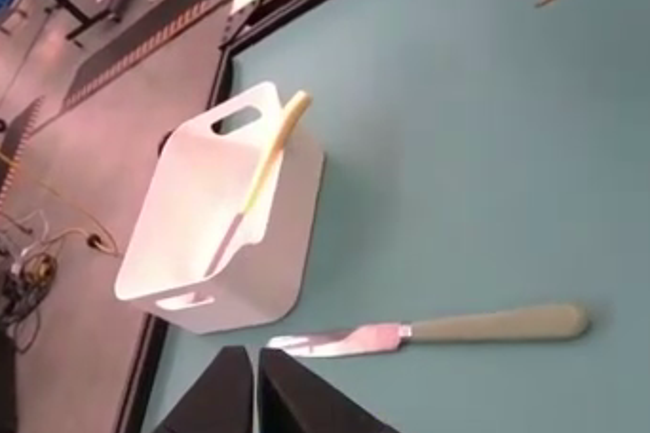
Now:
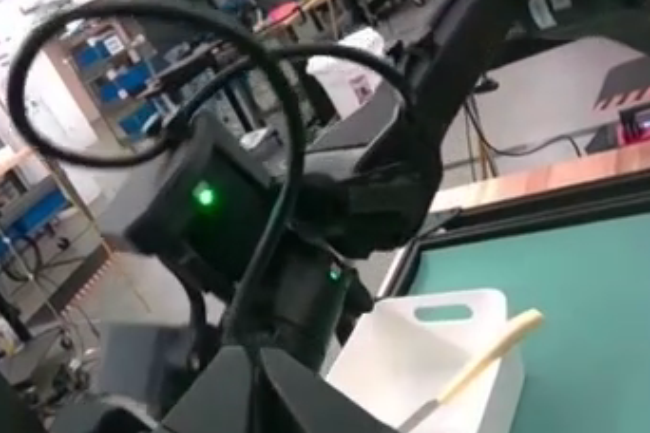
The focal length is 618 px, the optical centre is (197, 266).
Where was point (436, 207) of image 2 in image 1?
[239, 5]
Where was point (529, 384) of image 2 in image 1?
[328, 163]
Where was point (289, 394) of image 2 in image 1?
on the gripper
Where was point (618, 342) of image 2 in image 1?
[398, 95]
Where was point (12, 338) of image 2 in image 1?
out of view
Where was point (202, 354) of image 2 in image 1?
moved
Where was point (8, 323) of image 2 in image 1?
out of view
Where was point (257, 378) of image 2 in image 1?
on the gripper
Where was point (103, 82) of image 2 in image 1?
out of view
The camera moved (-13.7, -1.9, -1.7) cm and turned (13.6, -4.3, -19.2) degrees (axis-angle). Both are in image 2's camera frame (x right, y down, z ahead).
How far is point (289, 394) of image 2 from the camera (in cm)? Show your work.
Same point in image 1: it moves with the camera, so can't triangulate
Depth ≈ 8.5 cm
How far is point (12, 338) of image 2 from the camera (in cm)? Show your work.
Same point in image 1: out of view, so can't triangulate
Depth ≈ 370.8 cm
